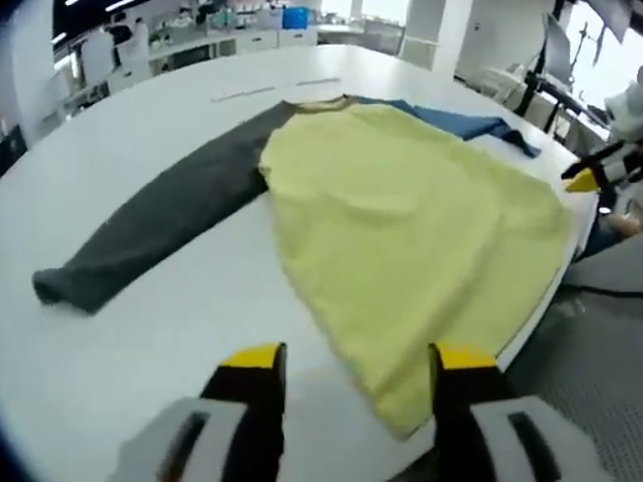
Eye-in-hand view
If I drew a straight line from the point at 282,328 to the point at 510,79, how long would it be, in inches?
98.4 in

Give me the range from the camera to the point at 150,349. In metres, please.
0.145 m

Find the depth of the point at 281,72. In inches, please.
22.4 in

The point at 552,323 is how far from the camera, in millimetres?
152 mm

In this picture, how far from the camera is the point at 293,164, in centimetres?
27.2 cm

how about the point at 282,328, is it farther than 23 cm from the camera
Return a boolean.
false

